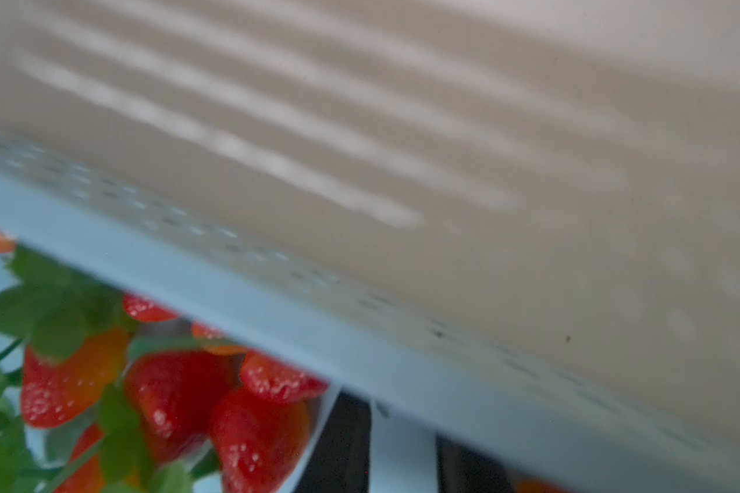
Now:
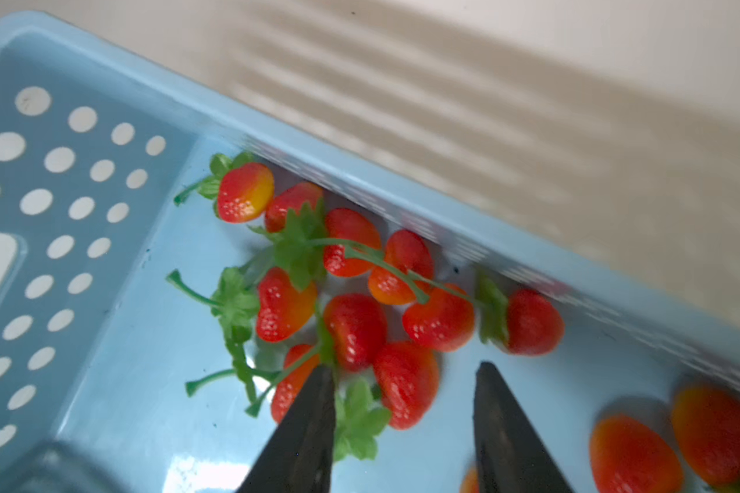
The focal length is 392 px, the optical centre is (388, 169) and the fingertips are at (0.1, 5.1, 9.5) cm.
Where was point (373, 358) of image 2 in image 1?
[205, 422]
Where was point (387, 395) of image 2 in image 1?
[224, 470]
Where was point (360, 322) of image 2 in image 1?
[175, 388]
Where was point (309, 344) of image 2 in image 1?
[103, 427]
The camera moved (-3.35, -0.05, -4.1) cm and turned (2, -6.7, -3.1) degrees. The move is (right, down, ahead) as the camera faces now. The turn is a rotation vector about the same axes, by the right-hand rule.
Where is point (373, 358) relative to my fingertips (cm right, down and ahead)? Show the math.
Match in image 1: (205, 422)
Lens distortion: small
Without the rotation = (205, 422) rotated by (-2, 6.7, 3.1) degrees = (242, 420)
Shift in x = 242 − 373 = -131 px
Pixels from centre = 242 − 388 = -146 px
Depth = (focal length × move right − pixels from centre × move ahead) ÷ shift = (392 × (-3.35) − (-146) × (-4.1)) ÷ (-131) = (-1313.2 − 598.6) ÷ (-131) = -1911.8 ÷ (-131) = 14.6 cm
Right of the camera ≈ -0.5 cm
Down from the camera ≈ 6.6 cm
From the fingertips = (right, down, depth) − fingertips = (-0.5, 6.6, 14.6) − (0.1, 5.1, 9.5) = (-0.6, 1.5, 5.1) cm
Between the fingers? no
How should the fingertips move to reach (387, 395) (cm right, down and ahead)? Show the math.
Match in image 1: (224, 470)
Lens distortion: small
Without the rotation = (224, 470) rotated by (-2, 6.7, 3.1) degrees = (256, 470)
Shift in x = 256 − 387 = -131 px
Pixels from centre = 256 − 388 = -132 px
Depth = (focal length × move right − pixels from centre × move ahead) ÷ shift = (392 × (-3.35) − (-132) × (-4.1)) ÷ (-131) = (-1313.2 − 541.2) ÷ (-131) = -1854.4 ÷ (-131) = 14.2 cm
Right of the camera ≈ 0.0 cm
Down from the camera ≈ 7.7 cm
From the fingertips = (right, down, depth) − fingertips = (0.0, 7.7, 14.2) − (0.1, 5.1, 9.5) = (-0.1, 2.6, 4.7) cm
Between the fingers? no
